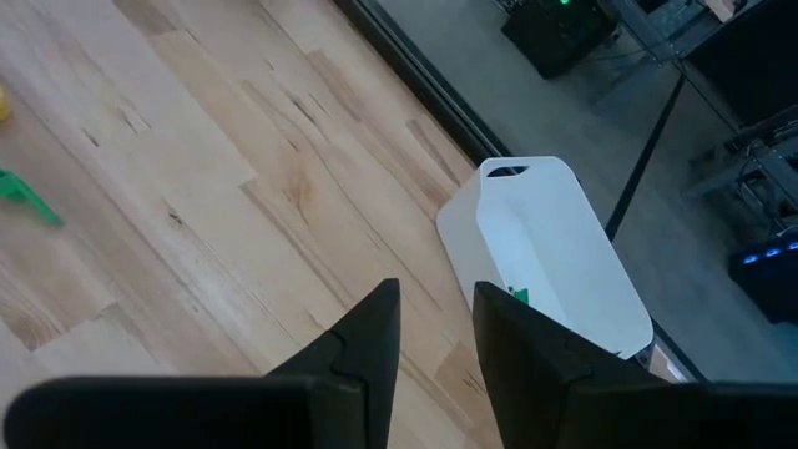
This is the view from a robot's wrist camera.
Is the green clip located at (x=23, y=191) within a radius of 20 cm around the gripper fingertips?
no
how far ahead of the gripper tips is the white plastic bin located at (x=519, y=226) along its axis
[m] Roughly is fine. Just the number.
0.33
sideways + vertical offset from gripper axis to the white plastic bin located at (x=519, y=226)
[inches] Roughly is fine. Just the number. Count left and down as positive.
[-5, 4]
